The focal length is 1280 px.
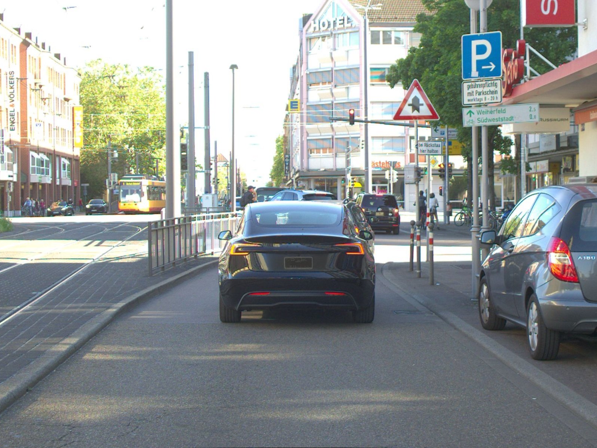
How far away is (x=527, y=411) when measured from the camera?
30.2 ft

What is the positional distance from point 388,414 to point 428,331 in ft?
18.1

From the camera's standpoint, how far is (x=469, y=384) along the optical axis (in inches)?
419

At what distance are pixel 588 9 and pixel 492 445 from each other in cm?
1978

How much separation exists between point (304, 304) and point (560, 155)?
142 ft

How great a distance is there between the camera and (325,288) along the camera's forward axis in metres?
14.1

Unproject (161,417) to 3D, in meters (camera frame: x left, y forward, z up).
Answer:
(0.95, 8.87, -1.33)

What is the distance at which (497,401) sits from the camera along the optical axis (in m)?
9.62

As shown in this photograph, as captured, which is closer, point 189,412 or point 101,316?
point 189,412

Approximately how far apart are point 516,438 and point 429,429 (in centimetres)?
57

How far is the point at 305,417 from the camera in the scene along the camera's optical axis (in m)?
8.86

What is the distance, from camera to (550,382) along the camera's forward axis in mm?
10384

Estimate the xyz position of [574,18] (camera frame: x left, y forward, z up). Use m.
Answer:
(-5.55, 25.79, 4.12)

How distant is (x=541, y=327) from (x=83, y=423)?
475 cm

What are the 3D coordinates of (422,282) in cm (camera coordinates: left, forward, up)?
(-214, 2211, -100)

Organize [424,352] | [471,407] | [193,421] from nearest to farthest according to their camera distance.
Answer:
[193,421] → [471,407] → [424,352]

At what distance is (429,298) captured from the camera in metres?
18.6

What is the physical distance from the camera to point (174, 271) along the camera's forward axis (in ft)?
77.5

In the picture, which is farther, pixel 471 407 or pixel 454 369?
pixel 454 369

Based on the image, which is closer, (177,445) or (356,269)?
(177,445)

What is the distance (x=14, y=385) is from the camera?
986 centimetres

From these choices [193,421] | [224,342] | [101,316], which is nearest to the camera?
[193,421]

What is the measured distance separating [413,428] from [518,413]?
105cm
